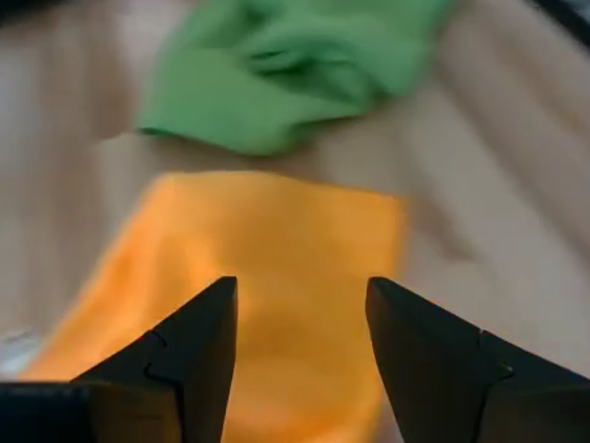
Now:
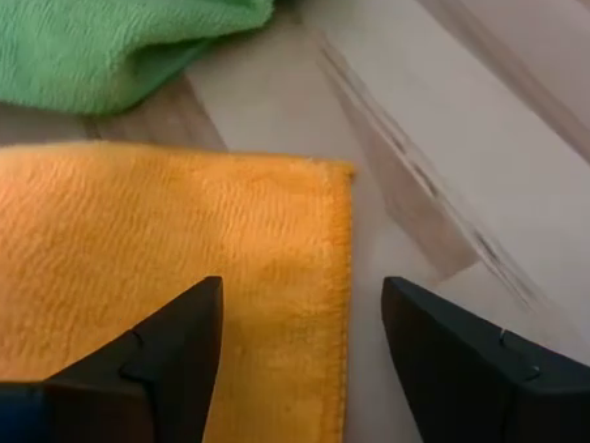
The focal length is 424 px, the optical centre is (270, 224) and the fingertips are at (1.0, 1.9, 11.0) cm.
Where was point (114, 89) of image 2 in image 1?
[276, 143]
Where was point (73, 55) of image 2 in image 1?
[253, 123]
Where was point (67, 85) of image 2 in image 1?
[249, 139]
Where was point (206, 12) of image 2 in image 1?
[330, 105]
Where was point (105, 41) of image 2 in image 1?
[272, 117]
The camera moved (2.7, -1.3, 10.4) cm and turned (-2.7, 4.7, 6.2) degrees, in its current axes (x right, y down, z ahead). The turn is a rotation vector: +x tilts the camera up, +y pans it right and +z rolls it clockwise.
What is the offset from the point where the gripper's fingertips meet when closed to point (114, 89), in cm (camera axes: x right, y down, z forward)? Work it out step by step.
In image 1: (276, 143)
Lens distortion: small
With the camera's turn undone = (276, 143) rotated by (2.7, -4.7, -6.2) degrees = (231, 124)
Disparity in x = 231 − 114 = 117 px
Pixels from centre = 231 − 270 = -39 px
Depth = (focal length × move right − pixels from centre × move ahead) / disparity = (424 × 2.7 − (-39) × 10.4) / 117 = (1144.8 − (-405.6)) / 117 = 1550.4 / 117 = 13.3 cm
Right of the camera = (x − centre x) × depth / focal length = (114 − 270) × 13.3 / 424 = -4.9 cm
Down from the camera = (y − centre y) × depth / focal length = (89 − 224) × 13.3 / 424 = -4.2 cm
From the fingertips = (right, down, depth) − fingertips = (-4.9, -4.2, 13.3) − (1.0, 1.9, 11.0) = (-5.9, -6.1, 2.3) cm
Between the fingers? no
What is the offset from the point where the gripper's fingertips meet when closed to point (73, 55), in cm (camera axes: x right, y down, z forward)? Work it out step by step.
In image 1: (253, 123)
Lens distortion: small
With the camera's turn undone = (253, 123) rotated by (2.7, -4.7, -6.2) degrees = (205, 105)
Disparity in x = 205 − 73 = 132 px
Pixels from centre = 205 − 270 = -65 px
Depth = (focal length × move right − pixels from centre × move ahead) / disparity = (424 × 2.7 − (-65) × 10.4) / 132 = (1144.8 − (-676)) / 132 = 1820.8 / 132 = 13.8 cm
Right of the camera = (x − centre x) × depth / focal length = (73 − 270) × 13.8 / 424 = -6.4 cm
Down from the camera = (y − centre y) × depth / focal length = (55 − 224) × 13.8 / 424 = -5.5 cm
From the fingertips = (right, down, depth) − fingertips = (-6.4, -5.5, 13.8) − (1.0, 1.9, 11.0) = (-7.4, -7.4, 2.8) cm
Between the fingers? no
